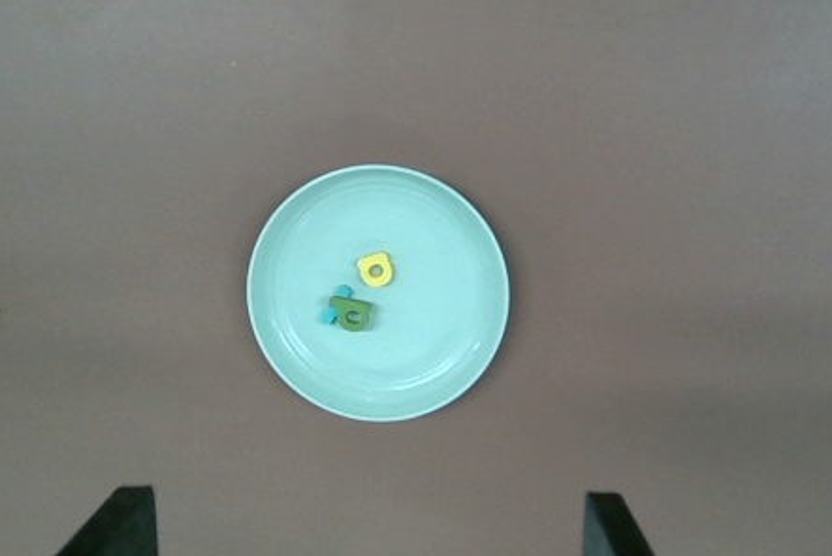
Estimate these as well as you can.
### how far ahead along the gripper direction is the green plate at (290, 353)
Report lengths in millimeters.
Around 407 millimeters.

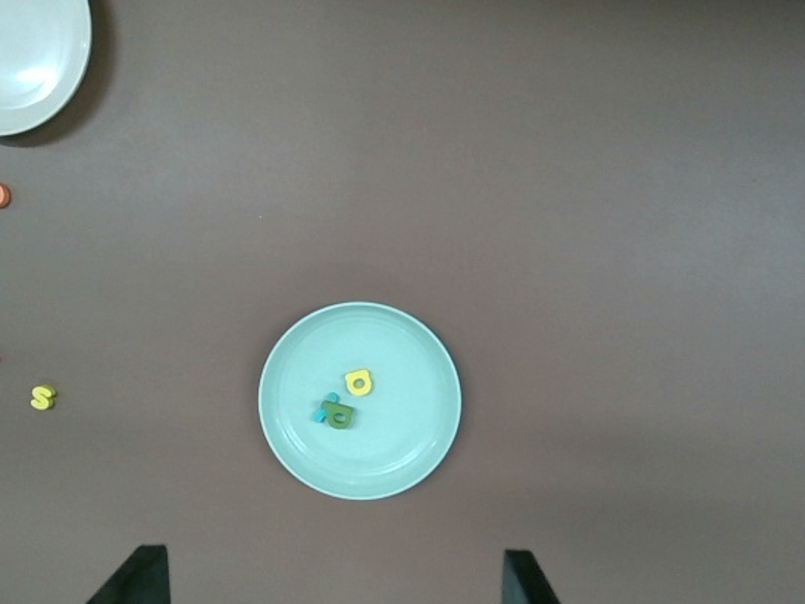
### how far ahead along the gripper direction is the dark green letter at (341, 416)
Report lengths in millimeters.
Around 409 millimeters.

